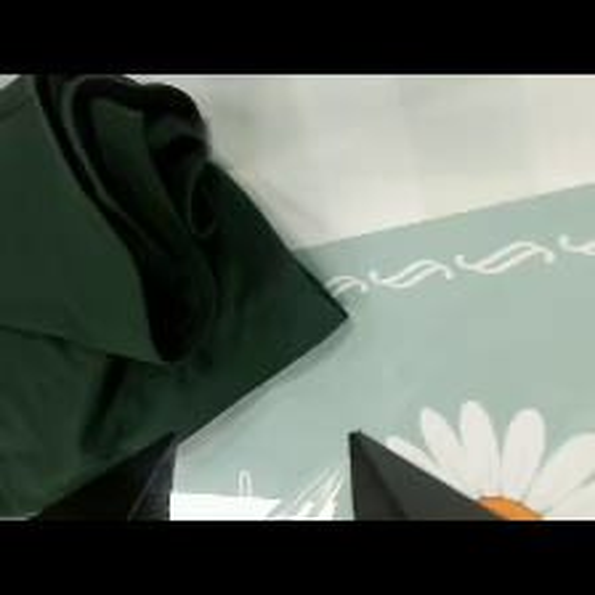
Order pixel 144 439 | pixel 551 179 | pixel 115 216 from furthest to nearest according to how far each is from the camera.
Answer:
pixel 144 439
pixel 115 216
pixel 551 179

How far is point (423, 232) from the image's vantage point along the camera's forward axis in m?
0.228

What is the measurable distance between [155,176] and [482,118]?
13.0 centimetres

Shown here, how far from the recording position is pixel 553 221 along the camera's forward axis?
0.666ft

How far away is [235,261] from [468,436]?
0.126 m

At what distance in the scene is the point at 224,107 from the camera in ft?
0.838

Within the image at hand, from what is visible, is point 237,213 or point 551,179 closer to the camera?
point 551,179

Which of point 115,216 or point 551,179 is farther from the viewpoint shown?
point 115,216

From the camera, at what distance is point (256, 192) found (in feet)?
0.861

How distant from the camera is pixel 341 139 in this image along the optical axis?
0.233 metres

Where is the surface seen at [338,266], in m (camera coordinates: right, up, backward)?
(0.034, 0.027, -0.253)

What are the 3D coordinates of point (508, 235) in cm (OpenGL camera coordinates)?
(8.7, 3.4, -21.2)

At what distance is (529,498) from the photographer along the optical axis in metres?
0.242

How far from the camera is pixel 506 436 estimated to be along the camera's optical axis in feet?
0.784

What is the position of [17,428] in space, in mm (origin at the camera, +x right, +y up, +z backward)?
(-163, -66, -412)

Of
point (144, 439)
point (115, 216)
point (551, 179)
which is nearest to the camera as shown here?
point (551, 179)

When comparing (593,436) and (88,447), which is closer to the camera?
(593,436)

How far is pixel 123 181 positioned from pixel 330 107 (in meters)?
0.094

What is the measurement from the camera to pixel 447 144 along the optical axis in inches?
8.37

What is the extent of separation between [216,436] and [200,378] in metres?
0.036

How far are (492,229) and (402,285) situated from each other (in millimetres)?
40

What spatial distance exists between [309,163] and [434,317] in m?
0.079

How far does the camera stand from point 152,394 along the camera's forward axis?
34.2 centimetres
